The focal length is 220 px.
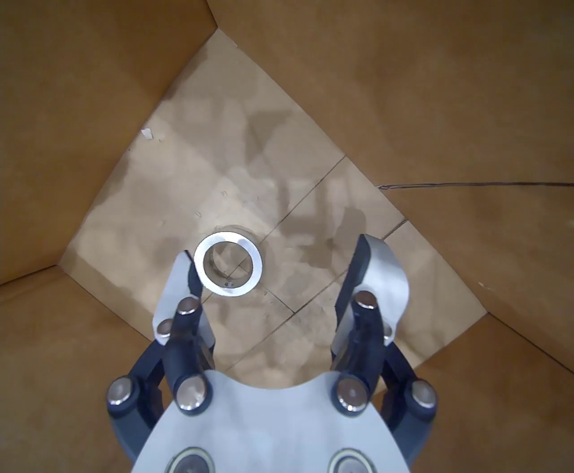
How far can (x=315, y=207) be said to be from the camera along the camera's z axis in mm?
162

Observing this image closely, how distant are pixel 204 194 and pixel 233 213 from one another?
0.087 ft

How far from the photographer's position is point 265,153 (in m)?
0.156

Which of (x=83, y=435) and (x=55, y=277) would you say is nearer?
(x=83, y=435)

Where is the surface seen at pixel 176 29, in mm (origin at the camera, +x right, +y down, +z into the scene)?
(-64, -120, 118)

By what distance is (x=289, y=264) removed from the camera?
0.174 meters

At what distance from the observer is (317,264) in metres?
0.173

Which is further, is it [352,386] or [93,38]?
[93,38]

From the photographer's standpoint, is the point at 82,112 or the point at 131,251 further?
the point at 131,251

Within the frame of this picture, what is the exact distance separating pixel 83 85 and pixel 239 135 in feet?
0.287

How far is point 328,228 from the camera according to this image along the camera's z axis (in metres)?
0.165

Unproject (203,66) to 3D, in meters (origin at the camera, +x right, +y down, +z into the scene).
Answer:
(-0.056, -0.115, 0.143)

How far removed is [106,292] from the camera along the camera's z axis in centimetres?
18.7

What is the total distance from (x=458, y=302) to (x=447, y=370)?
5.5 cm

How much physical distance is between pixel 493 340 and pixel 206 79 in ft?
0.943

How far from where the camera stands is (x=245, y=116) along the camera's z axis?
150 mm

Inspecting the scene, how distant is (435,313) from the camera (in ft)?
0.574
